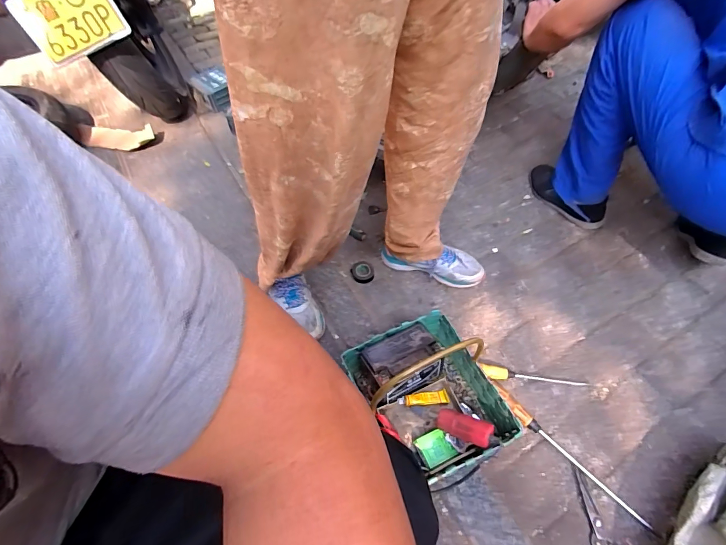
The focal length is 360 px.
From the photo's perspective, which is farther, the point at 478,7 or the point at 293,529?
the point at 478,7

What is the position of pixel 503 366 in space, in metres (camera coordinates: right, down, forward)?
(0.314, 0.210, 0.801)

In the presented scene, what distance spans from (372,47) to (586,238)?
87.6 centimetres

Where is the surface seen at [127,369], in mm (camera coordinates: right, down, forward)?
(-89, 37, 136)

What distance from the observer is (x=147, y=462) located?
0.15 meters

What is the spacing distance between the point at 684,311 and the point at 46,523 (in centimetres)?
115.2

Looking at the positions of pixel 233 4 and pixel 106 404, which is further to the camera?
pixel 233 4

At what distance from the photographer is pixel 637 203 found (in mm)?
1059

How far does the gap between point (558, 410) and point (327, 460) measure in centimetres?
74.7

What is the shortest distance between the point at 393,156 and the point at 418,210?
0.13 meters

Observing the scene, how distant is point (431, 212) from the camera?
78.2cm

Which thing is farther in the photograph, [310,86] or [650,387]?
[650,387]

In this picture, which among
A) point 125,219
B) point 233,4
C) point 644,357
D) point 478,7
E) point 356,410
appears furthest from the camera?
point 644,357

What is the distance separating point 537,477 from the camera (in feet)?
2.23

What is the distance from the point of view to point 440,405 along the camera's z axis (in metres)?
0.72

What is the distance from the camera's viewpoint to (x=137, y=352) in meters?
0.14

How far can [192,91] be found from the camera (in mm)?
1487

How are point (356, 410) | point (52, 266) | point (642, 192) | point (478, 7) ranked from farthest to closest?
point (642, 192) → point (478, 7) → point (356, 410) → point (52, 266)

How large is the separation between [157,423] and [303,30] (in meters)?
0.38

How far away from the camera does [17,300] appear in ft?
0.38

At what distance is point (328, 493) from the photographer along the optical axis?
15.7 centimetres

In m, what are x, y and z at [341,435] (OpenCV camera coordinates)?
(-0.010, 0.079, 0.174)

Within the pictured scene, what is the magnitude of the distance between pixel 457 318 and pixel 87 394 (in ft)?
2.69
